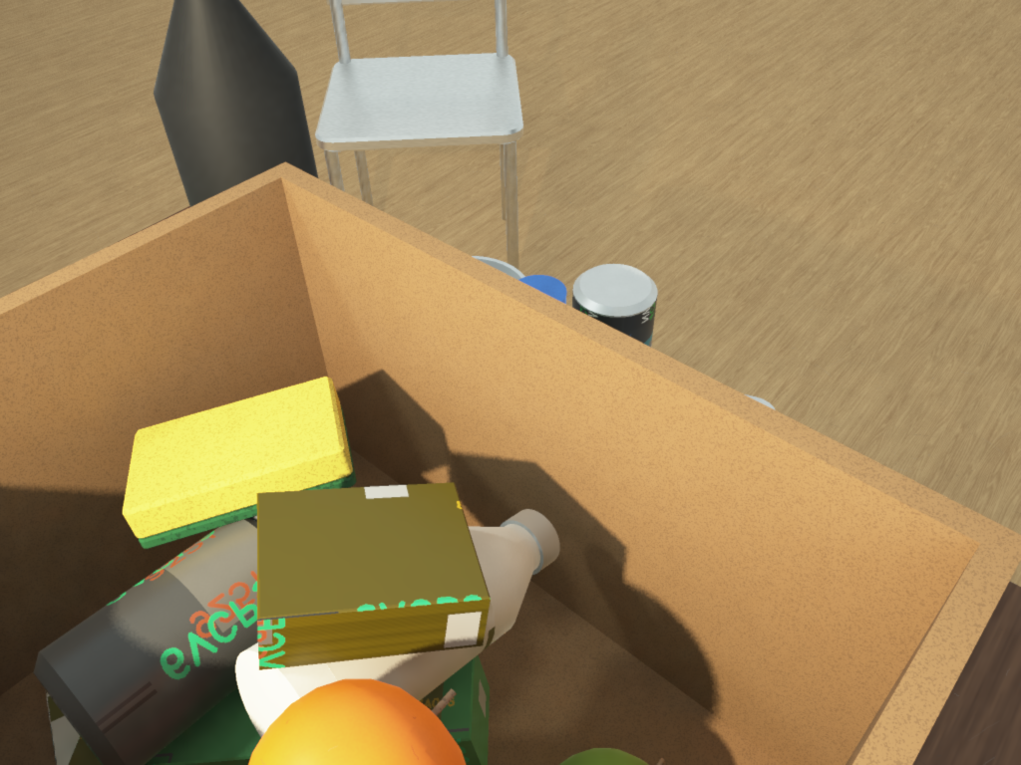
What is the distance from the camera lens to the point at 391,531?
1.100 ft

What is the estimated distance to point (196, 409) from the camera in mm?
491

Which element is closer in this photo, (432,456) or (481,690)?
(481,690)

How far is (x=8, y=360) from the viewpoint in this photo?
39.1cm

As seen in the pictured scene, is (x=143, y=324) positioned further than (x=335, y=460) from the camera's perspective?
Yes

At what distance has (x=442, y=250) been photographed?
1.336 ft

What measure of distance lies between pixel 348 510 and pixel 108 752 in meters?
0.14

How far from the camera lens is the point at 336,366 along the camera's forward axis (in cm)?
54.7

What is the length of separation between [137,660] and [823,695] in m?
0.30

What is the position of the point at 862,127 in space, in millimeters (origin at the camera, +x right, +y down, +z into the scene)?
(1131, -821, 2692)

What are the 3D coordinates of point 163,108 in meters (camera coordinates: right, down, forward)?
(-0.209, -0.165, 0.504)

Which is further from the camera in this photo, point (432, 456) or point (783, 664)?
point (432, 456)

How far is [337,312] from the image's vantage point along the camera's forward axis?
50.4 centimetres

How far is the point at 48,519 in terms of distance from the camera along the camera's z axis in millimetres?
447

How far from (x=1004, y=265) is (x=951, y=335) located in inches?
14.06

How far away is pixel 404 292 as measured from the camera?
1.441 ft

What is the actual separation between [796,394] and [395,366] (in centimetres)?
149.0
